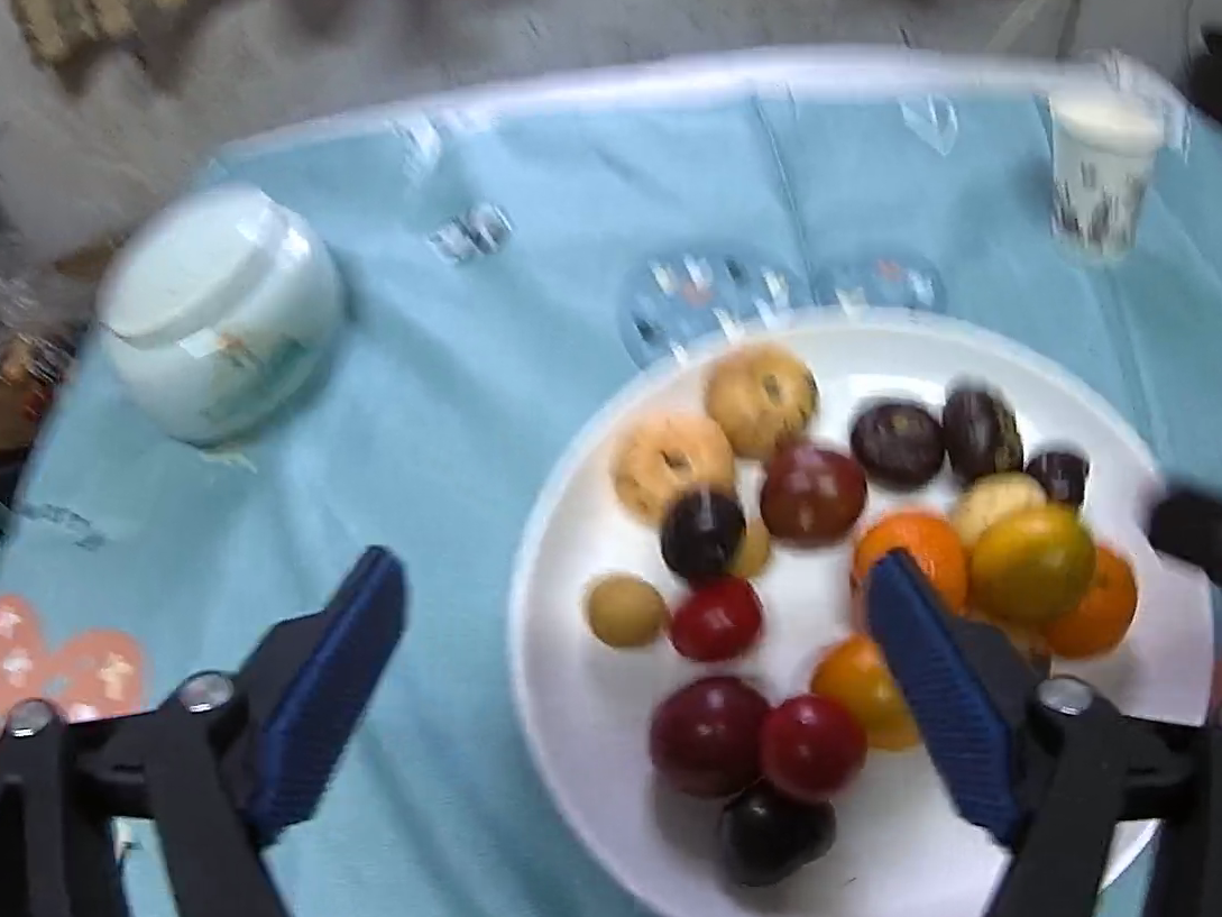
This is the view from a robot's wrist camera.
(1) If crop_x is updated from the red cherry-like fruit seen at (718, 620)'s center x to the paper cup's center x, does the crop move toward the right or left?
1) left
2) right
Solution: 2
(2) If you had to point to where the paper cup isn't, would you point left or right of centre?
1) right
2) left
Solution: 2
(3) If every pixel's x were replaced by width minus x, which side would the white plate seen at (892, 904) land on, right or left?
1) right
2) left
Solution: 2
(4) Reading the photo as a north-up map, which of the paper cup or the red cherry-like fruit seen at (718, 620) would you reach first when walking in from its northern edge?
1) the paper cup
2) the red cherry-like fruit
Solution: 1
